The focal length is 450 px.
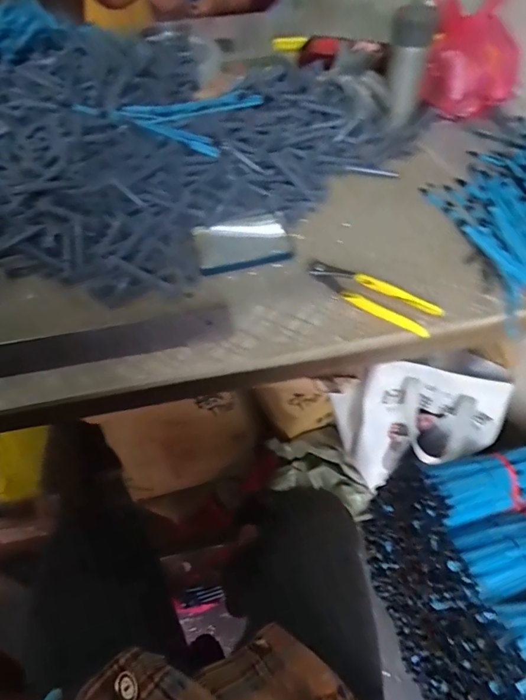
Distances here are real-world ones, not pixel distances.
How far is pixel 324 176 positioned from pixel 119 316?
0.404 m

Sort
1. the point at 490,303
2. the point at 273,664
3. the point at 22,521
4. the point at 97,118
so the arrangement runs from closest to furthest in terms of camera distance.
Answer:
the point at 273,664, the point at 490,303, the point at 97,118, the point at 22,521

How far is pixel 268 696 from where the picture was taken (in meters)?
0.358

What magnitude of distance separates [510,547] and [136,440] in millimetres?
747

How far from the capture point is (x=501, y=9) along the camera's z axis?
84.2 centimetres

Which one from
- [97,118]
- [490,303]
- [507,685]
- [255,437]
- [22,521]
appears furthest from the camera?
[255,437]

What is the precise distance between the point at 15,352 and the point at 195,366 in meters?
0.192

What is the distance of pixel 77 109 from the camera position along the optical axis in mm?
731

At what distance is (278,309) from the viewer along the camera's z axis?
535 mm

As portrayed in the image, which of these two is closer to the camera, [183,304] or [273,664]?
[273,664]

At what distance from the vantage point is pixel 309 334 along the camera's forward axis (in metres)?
0.509

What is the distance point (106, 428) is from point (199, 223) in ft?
1.778

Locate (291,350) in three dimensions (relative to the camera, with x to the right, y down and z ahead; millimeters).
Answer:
(32, 1, 500)

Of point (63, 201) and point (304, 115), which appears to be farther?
point (304, 115)

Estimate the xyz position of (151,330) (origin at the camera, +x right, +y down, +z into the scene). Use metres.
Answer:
(-0.123, -0.022, 0.493)

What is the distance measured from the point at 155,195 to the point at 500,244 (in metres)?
0.472

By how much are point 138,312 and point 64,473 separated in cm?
82.7

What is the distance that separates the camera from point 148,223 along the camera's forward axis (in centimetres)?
59.7

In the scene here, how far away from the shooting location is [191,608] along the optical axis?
995 millimetres

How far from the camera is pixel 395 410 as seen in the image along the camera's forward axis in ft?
2.838

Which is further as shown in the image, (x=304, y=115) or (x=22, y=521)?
(x=22, y=521)

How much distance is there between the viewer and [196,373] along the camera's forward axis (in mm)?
490

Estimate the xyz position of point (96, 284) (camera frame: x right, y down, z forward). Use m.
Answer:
(-0.210, -0.082, 0.560)
